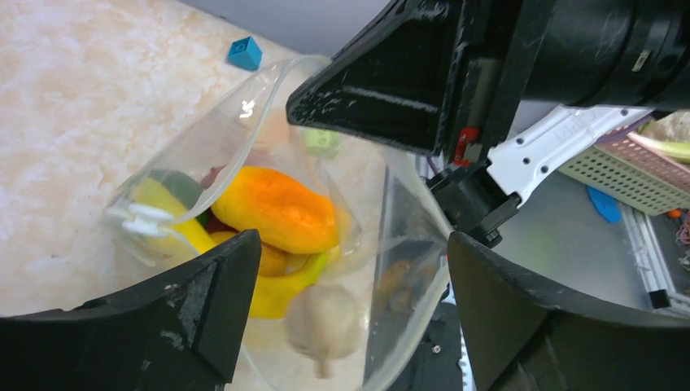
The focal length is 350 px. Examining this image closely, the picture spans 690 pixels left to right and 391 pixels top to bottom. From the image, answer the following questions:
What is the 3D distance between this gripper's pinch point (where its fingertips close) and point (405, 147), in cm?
5.4

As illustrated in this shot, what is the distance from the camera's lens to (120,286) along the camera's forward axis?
0.31 m

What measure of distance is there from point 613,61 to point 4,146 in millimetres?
462

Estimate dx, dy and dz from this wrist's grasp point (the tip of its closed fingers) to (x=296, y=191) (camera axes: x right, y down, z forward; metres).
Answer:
(-0.045, -0.022, 0.143)

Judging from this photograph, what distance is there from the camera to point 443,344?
398mm

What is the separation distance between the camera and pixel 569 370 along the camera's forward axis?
0.06 m

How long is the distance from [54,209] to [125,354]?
13.37 inches

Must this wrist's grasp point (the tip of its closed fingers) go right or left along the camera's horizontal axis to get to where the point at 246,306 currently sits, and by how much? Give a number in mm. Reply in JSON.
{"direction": "left", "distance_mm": 40}

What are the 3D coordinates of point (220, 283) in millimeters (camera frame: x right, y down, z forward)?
(-40, 27, 108)

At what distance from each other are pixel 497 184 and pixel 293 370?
26.4 centimetres

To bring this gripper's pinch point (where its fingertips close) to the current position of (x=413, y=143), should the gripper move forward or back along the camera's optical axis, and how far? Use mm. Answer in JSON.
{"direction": "forward", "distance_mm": 20}

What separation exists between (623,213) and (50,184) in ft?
2.94

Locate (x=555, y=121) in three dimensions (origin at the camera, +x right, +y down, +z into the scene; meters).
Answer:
(0.202, -0.073, 0.344)

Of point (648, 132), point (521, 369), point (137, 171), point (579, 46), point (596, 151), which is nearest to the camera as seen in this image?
point (521, 369)

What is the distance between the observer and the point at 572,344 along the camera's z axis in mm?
63

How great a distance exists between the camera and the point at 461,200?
33.3 cm

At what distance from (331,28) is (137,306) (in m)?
0.55

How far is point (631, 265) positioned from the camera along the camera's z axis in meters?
0.62

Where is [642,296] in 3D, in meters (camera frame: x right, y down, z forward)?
(0.497, 0.173, 0.592)

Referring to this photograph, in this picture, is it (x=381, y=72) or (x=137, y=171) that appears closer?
(x=381, y=72)

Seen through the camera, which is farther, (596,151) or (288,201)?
(596,151)

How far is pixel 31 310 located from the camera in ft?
0.91

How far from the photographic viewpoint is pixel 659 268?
0.64 metres

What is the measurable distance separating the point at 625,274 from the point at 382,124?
655 mm

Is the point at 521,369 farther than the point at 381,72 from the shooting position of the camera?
No

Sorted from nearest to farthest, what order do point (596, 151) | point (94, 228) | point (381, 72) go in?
point (381, 72) → point (94, 228) → point (596, 151)

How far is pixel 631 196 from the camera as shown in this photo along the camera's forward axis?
67.4 cm
